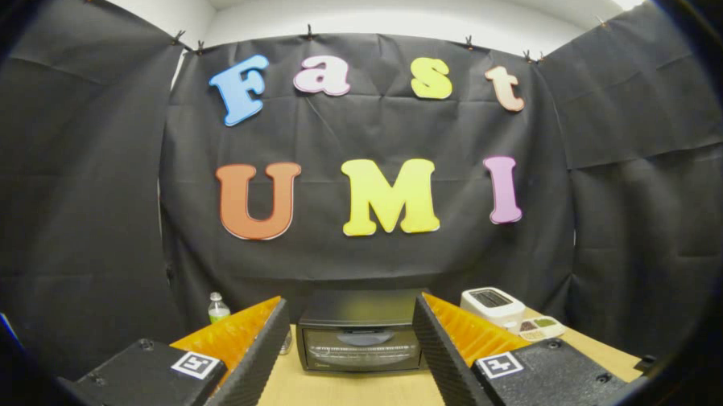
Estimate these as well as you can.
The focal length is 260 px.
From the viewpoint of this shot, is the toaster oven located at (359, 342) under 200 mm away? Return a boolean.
False
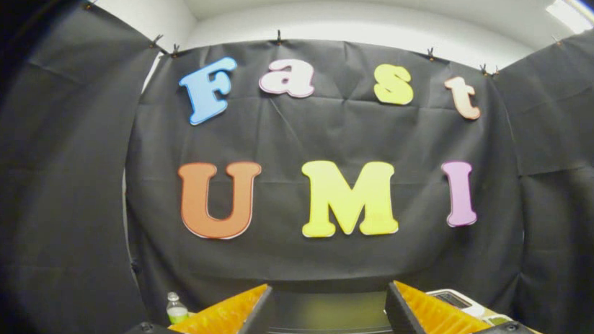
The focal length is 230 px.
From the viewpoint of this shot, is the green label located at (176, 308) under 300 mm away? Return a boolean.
False
